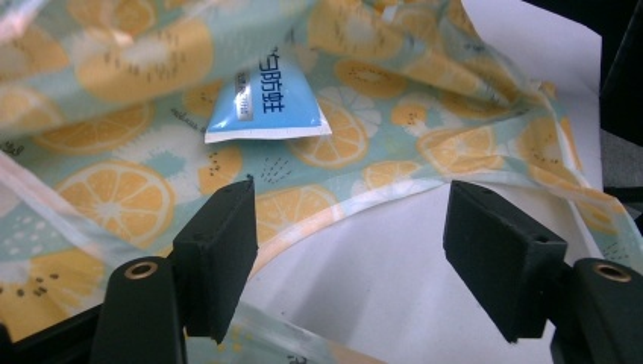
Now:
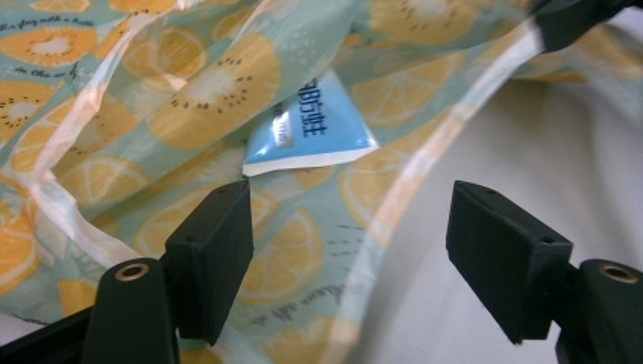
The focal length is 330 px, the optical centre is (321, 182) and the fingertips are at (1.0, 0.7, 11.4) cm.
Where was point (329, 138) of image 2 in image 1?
[287, 115]
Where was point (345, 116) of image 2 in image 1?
[301, 97]
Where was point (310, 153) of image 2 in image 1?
[268, 127]
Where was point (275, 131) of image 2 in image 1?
[237, 104]
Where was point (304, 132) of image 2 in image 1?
[264, 109]
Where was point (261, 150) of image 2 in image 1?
[223, 121]
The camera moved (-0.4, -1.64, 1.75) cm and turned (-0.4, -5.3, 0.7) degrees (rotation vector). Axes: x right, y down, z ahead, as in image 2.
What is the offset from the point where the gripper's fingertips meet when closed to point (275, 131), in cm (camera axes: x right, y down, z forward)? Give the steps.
Match in image 1: (237, 104)
Lens distortion: small
Corrected for the turn = (237, 104) rotated by (0.4, 5.3, -0.7) degrees = (268, 104)
Disparity in y = 104 - 131 = -27 px
Pixels from centre = 104 - 182 = -78 px
Depth = (focal length · move down - pixels from centre · move ahead) / disparity = (330 · (-1.64) - (-78) · 1.75) / (-27) = (-541.2 - (-136.5)) / (-27) = -404.7 / (-27) = 15.0 cm
Right of the camera = (x - centre x) · depth / focal length = (275 - 321) · 15.0 / 330 = -2.1 cm
Down from the camera = (y - centre y) · depth / focal length = (131 - 182) · 15.0 / 330 = -2.3 cm
Offset = (right, down, depth) - fingertips = (-2.1, -2.3, 15.0) - (1.0, 0.7, 11.4) = (-3.1, -3.0, 3.6) cm
Would closing now pinch that exact spot? no
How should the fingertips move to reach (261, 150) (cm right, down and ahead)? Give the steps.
Match in image 1: (223, 121)
Lens distortion: small
Corrected for the turn = (223, 121) rotated by (0.4, 5.3, -0.7) degrees = (255, 121)
Disparity in y = 121 - 150 = -29 px
Pixels from centre = 121 - 182 = -61 px
Depth = (focal length · move down - pixels from centre · move ahead) / disparity = (330 · (-1.64) - (-61) · 1.75) / (-29) = (-541.2 - (-106.75)) / (-29) = -434.45 / (-29) = 15.0 cm
Right of the camera = (x - centre x) · depth / focal length = (261 - 321) · 15.0 / 330 = -2.7 cm
Down from the camera = (y - centre y) · depth / focal length = (150 - 182) · 15.0 / 330 = -1.5 cm
Offset = (right, down, depth) - fingertips = (-2.7, -1.5, 15.0) - (1.0, 0.7, 11.4) = (-3.7, -2.2, 3.6) cm
Would closing now pinch that exact spot? no
